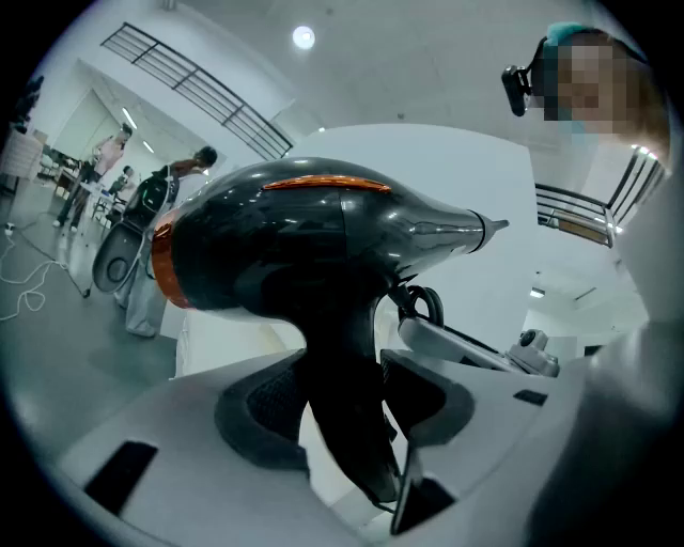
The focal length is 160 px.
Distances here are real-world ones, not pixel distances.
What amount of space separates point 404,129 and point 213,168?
3337mm

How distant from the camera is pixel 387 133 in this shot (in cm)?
106.5

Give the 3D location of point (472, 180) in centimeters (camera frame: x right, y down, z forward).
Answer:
(55.3, -38.7, 52.6)

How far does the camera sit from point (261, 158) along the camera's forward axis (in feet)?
8.90

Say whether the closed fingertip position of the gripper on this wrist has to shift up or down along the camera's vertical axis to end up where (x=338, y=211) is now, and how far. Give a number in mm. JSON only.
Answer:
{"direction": "up", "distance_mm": 82}

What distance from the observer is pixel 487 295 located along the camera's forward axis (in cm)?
34.8

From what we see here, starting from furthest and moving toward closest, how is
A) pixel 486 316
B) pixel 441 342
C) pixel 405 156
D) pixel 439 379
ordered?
1. pixel 405 156
2. pixel 486 316
3. pixel 441 342
4. pixel 439 379

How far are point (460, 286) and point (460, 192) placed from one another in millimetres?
424

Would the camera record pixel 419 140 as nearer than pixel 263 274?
No

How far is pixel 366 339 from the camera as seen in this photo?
0.10 meters

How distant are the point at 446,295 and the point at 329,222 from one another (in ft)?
1.52

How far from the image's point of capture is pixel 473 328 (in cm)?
34.2

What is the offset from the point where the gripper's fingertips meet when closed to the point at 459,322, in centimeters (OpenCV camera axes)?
(30.4, 8.7, 26.1)

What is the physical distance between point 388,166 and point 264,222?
105.4 cm

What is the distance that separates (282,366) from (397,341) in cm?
43.6

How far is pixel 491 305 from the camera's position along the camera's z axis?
0.34m

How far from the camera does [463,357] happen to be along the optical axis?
8.3 centimetres

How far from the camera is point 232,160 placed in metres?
2.34

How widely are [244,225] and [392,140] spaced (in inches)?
53.79

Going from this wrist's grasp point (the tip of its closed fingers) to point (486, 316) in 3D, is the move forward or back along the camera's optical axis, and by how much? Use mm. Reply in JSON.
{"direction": "forward", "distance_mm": 223}

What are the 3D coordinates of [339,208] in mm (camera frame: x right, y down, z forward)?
(-2, -29, 74)

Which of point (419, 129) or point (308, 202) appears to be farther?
point (419, 129)

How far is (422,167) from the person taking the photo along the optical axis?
2.354ft

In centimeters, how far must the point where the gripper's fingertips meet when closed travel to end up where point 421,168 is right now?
94.0

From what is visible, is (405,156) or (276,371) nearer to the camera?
(276,371)

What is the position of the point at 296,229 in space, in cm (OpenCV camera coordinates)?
(-2.2, -1.9, 7.2)

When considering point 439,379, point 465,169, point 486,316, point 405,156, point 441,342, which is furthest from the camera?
point 405,156
